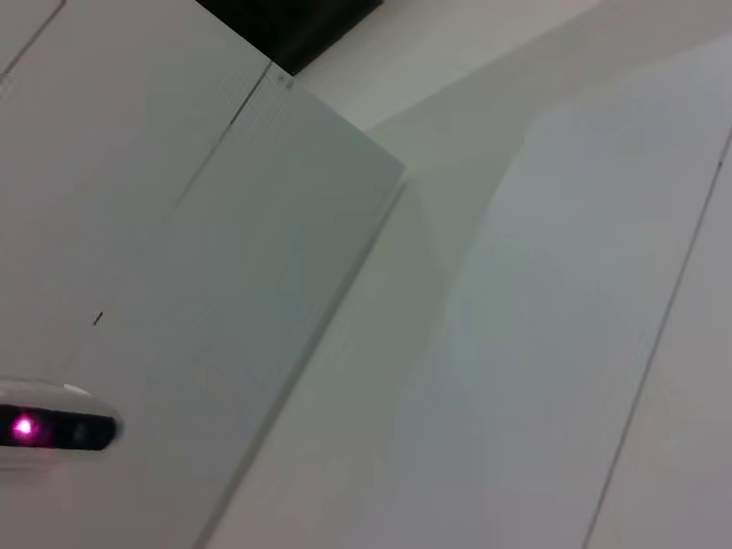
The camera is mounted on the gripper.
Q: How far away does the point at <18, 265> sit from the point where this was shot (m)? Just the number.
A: 1.063
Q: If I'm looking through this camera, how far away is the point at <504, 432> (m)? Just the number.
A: 0.758
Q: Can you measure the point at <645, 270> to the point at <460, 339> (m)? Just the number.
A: 0.266
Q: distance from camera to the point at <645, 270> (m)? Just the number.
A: 0.730
